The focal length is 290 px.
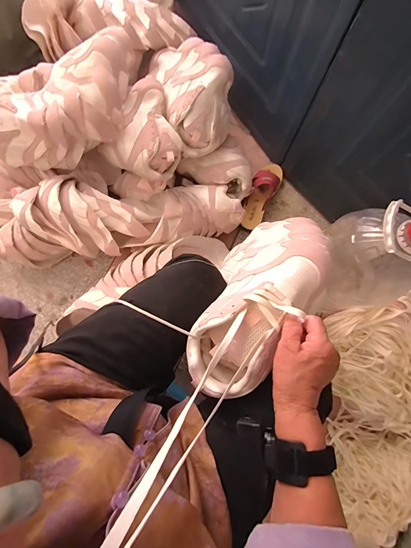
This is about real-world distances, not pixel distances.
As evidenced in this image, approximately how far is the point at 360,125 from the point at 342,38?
16.1cm

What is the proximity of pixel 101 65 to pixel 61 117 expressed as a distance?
137 millimetres

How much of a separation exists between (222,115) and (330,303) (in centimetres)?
58.0

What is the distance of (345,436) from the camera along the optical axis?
2.537 ft

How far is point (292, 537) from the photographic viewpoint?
242 mm

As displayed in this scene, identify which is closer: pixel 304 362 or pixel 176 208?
pixel 304 362

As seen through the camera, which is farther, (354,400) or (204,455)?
(354,400)

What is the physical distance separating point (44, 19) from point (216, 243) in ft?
2.292

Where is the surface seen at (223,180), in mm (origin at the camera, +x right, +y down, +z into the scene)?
(49, -253, 772)

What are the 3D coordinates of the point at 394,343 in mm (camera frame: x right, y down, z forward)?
(423, 155, 638)

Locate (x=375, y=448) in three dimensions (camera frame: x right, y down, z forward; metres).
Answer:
(0.433, 0.442, 0.725)

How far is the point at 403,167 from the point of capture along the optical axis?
0.569 metres

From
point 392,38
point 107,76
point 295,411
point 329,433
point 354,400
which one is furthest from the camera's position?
point 329,433

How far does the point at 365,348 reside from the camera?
642mm

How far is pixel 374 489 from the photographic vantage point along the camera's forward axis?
67.7 cm

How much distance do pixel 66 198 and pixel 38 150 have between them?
0.121 meters

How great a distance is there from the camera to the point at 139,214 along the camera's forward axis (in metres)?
0.711

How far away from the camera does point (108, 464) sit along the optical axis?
0.709 feet

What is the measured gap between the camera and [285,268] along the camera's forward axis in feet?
1.251

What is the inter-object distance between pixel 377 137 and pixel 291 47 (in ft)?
0.868

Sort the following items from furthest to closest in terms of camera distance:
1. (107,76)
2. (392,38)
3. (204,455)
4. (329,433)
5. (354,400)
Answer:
(329,433), (354,400), (107,76), (392,38), (204,455)

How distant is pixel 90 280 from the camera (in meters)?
0.845

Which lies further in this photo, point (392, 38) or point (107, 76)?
point (107, 76)
